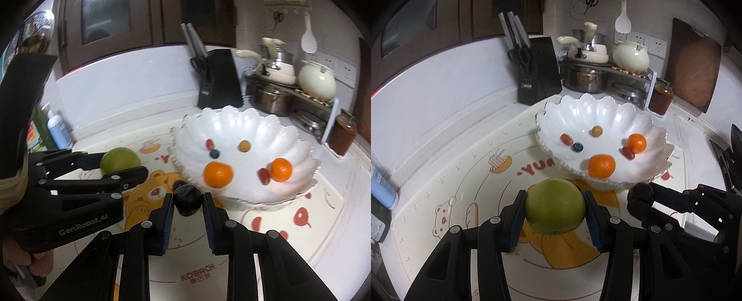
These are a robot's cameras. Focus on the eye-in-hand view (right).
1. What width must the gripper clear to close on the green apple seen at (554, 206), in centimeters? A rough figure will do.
Best guess: 4 centimeters.
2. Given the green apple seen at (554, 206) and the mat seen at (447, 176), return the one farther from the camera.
The mat is farther.
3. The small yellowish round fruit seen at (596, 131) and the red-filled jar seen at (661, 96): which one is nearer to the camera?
It looks like the small yellowish round fruit is nearer.
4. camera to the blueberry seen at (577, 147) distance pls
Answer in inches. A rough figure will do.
11 inches.
